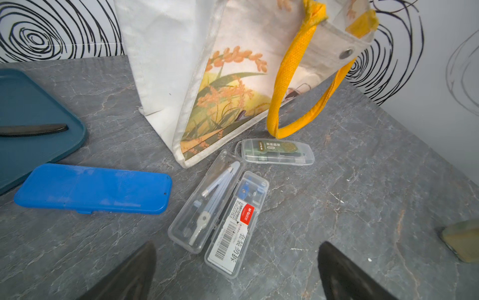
Question: side-to-side offset of the blue case near column 85, row 190 from fingertips
Answer: Roughly 181mm left for the blue case near column 85, row 190.

Question: Along the direction of approach, how far does the canvas bag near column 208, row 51 lie ahead of the tips?
Answer: 117mm forward.

Question: What's the range from the camera to the blue case near column 85, row 190?
Answer: The depth is 199mm.

Question: I need to point straight at the canvas bag. How much left/right, how much up/down?
Answer: Roughly 28mm left and 95mm up.

